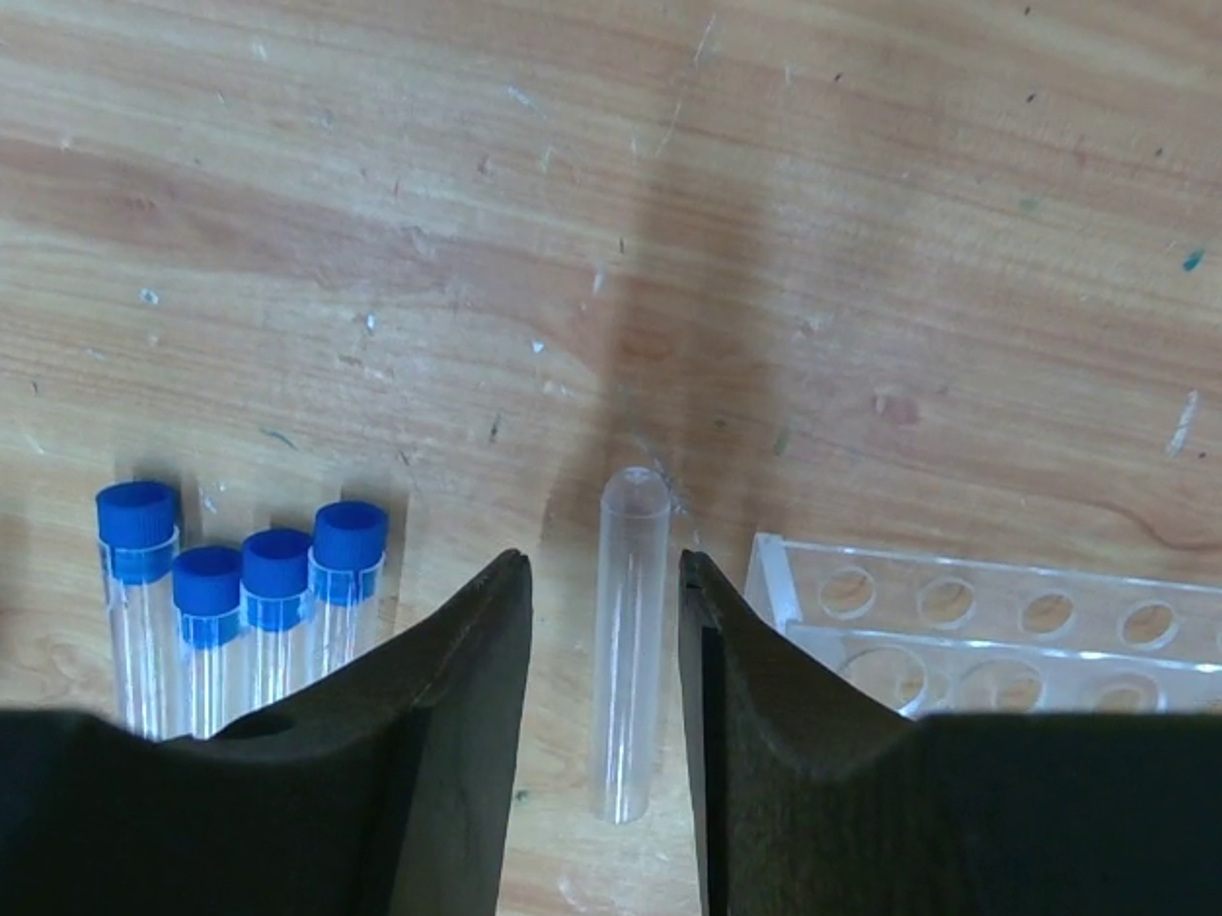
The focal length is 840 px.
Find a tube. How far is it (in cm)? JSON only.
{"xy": [636, 505], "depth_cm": 15.7}
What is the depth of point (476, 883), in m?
0.100
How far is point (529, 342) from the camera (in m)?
0.146
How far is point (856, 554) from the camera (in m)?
0.157
